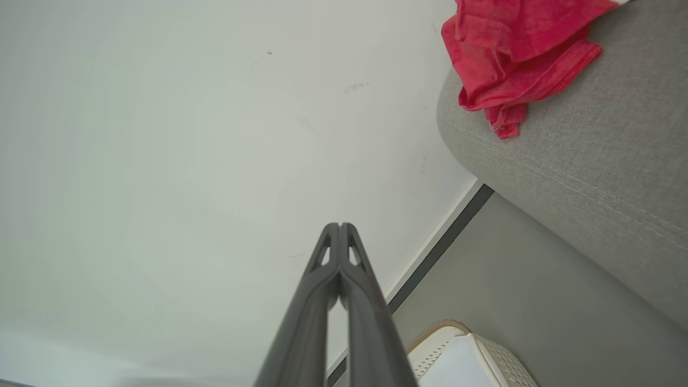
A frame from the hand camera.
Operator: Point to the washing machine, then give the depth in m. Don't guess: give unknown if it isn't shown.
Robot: unknown
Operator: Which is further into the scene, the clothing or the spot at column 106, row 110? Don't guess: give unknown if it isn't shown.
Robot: spot at column 106, row 110
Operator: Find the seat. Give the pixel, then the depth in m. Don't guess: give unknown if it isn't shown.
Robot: column 581, row 160, 0.181 m
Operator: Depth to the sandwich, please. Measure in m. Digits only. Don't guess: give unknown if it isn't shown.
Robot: unknown
